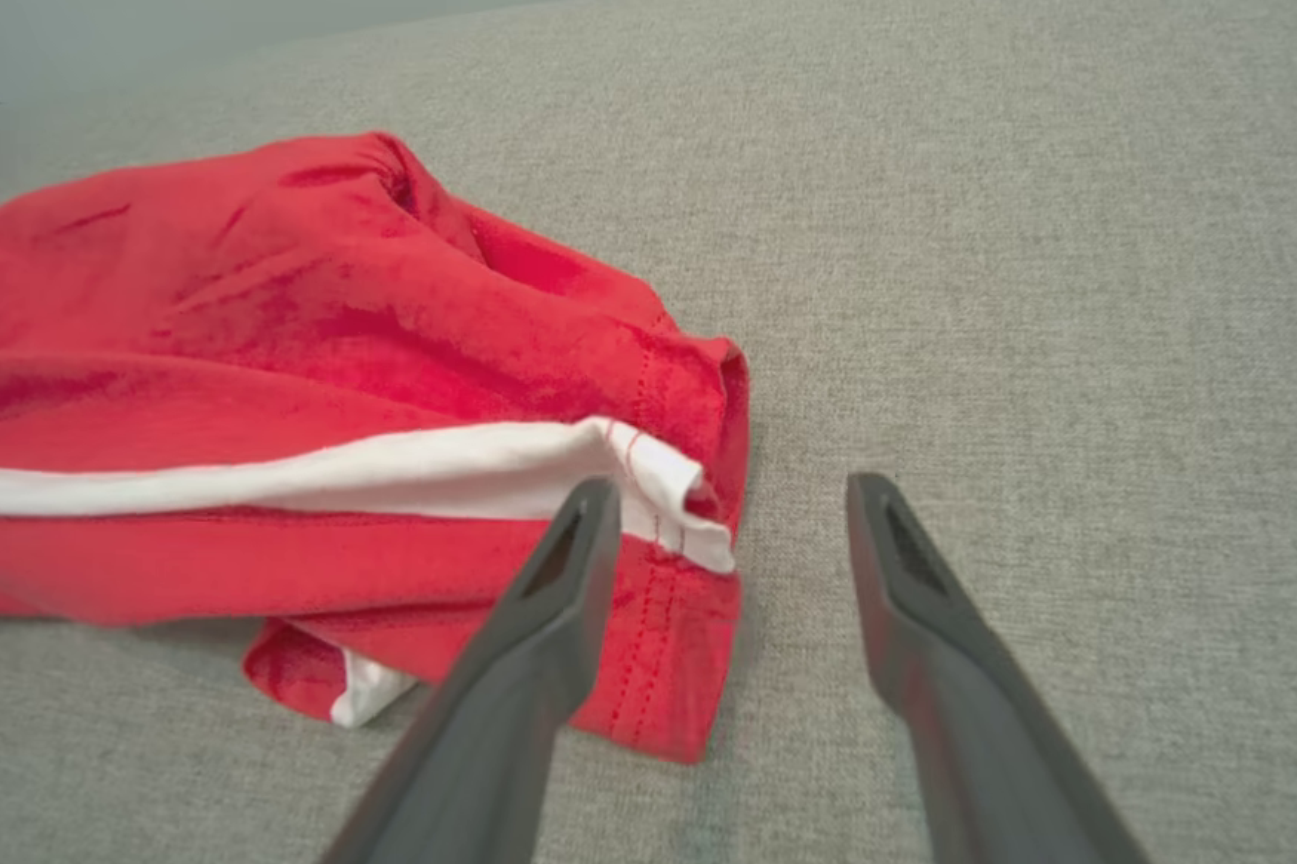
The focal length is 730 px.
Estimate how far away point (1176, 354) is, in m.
0.165
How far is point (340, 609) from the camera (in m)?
0.142
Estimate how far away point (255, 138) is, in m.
0.295
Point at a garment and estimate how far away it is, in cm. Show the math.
Position in the image: (221, 387)
Opposite edges: (228, 614), (280, 143)
Size in pixels = √((280 − 228)² + (614 − 143)²) = 474 px
Physical size ≈ 10.0 cm
Distance from the camera = focal length × physical size ÷ size in pixels = 730 × 10.0 ÷ 474 = 15.4 cm
